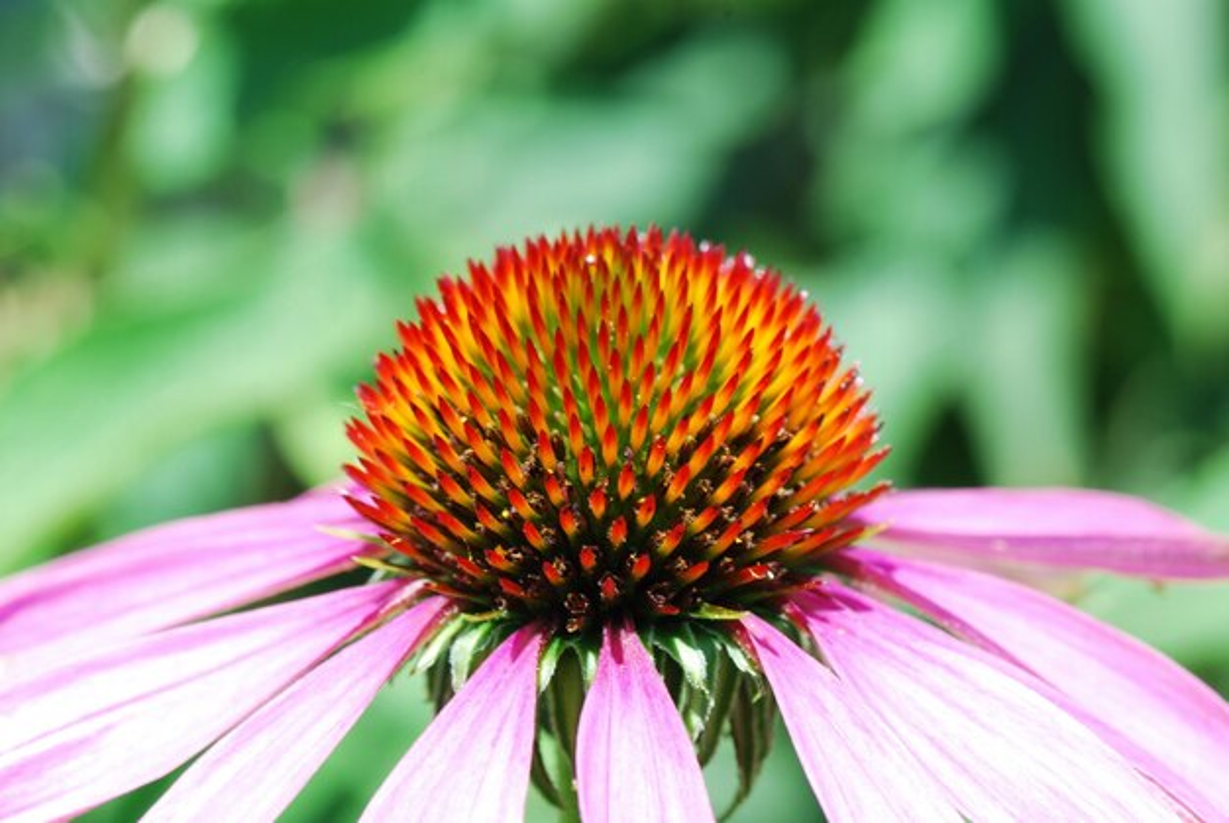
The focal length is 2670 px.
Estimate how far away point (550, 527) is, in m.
0.17
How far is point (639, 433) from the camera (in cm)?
17.2
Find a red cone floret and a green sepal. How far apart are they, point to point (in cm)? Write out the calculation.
Red cone floret: at (615, 435), depth ~ 16.9 cm
Green sepal: at (717, 708), depth ~ 16.1 cm
Offset across the image ~ 1.7 cm
Depth offset = 16.9 - 16.1 = 0.8 cm
Total distance = sqrt(offset across the image**2 + depth offset**2) = sqrt(1.7**2 + 0.8**2) = 1.9 cm
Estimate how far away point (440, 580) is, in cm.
16.9
